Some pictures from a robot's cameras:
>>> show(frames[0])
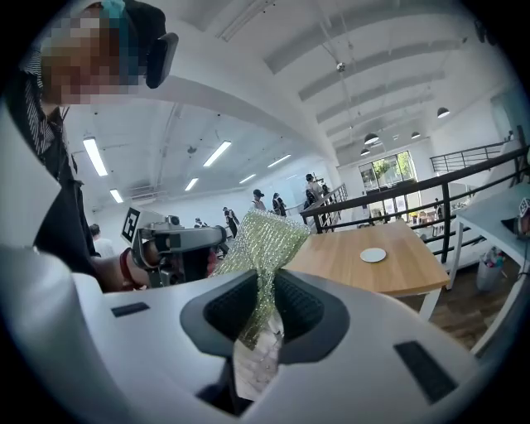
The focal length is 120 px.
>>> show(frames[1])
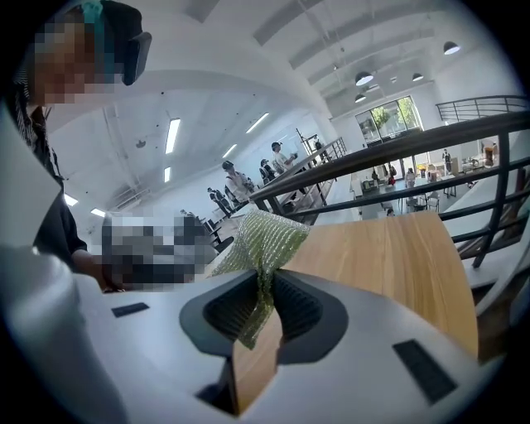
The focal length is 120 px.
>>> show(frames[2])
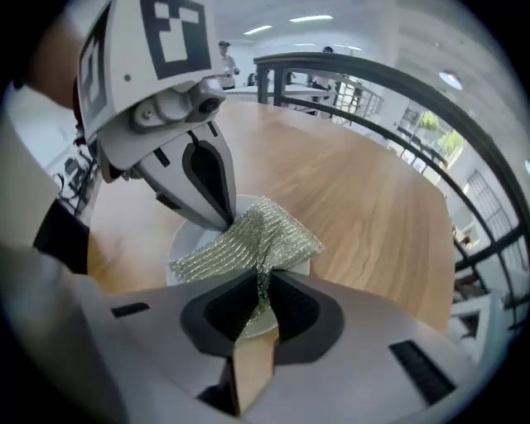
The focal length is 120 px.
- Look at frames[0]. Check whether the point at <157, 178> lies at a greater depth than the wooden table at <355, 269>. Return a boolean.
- true
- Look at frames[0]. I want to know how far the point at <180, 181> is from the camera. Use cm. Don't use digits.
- four hundred eighty-seven centimetres
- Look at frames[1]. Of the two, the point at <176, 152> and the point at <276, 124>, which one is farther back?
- the point at <276, 124>
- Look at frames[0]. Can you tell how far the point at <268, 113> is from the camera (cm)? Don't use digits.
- one hundred twenty centimetres
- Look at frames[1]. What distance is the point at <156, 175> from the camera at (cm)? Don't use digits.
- four hundred fourteen centimetres
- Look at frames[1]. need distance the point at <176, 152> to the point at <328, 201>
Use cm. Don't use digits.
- five hundred twenty-two centimetres
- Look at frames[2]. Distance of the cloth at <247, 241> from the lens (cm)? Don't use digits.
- twelve centimetres
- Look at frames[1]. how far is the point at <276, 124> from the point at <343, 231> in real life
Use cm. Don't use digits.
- five hundred thirty-four centimetres
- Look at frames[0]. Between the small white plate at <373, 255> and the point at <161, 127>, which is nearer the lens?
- the small white plate at <373, 255>
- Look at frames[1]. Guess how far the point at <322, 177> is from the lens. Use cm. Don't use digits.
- fifty-eight centimetres
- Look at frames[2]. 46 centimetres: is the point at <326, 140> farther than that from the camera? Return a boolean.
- false
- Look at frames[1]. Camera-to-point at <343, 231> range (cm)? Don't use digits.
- forty-eight centimetres
